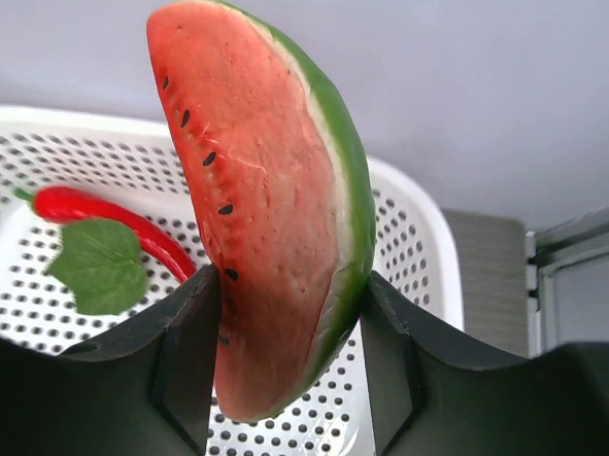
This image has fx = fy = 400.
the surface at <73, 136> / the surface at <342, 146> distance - 22.4 cm
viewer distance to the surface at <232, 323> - 13.6 cm
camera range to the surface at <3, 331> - 28.8 cm
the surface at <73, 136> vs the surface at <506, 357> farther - the surface at <73, 136>
